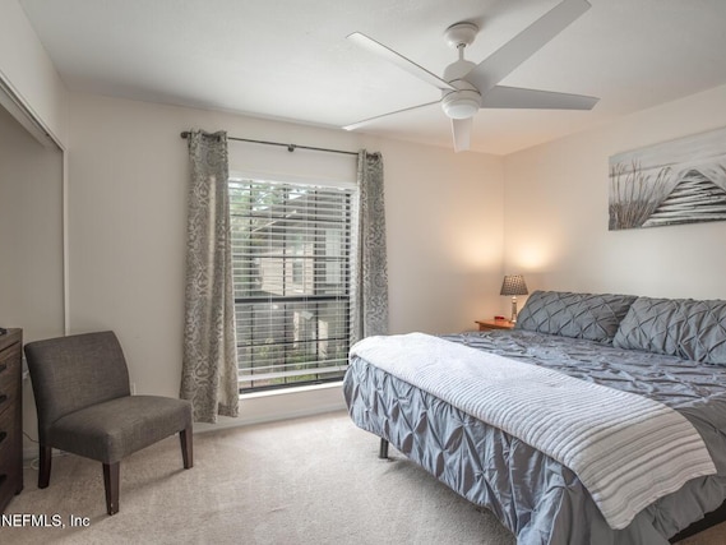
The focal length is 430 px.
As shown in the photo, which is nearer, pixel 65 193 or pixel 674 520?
pixel 674 520

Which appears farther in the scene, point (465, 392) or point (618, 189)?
point (618, 189)

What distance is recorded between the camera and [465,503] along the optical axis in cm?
224

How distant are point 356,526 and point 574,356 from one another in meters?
1.54

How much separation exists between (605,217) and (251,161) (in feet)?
9.77

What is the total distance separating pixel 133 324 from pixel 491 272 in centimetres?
342

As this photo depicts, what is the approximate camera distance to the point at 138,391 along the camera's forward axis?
3128mm

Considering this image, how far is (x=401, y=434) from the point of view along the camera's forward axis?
2.25m

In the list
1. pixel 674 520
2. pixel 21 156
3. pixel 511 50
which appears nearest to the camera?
pixel 674 520

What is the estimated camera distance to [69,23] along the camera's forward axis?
6.98 feet

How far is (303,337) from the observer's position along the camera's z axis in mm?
3696

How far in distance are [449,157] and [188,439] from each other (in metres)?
3.40

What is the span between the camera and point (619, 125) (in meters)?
3.52

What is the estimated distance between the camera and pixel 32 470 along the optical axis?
8.52 ft

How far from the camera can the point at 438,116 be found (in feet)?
11.3

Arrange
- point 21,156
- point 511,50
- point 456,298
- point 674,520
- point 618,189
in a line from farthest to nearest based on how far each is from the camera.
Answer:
point 456,298
point 618,189
point 21,156
point 511,50
point 674,520

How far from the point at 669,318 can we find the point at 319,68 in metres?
2.66

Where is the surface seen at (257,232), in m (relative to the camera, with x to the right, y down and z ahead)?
(-0.86, -0.32, 3.48)

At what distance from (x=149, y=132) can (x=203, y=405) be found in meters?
2.06

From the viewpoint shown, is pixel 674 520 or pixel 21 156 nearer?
pixel 674 520

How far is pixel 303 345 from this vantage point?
145 inches

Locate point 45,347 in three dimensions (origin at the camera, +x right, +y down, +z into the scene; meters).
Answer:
(-1.83, 0.43, 2.45)

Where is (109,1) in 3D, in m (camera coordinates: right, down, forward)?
(-1.16, -1.24, 1.95)
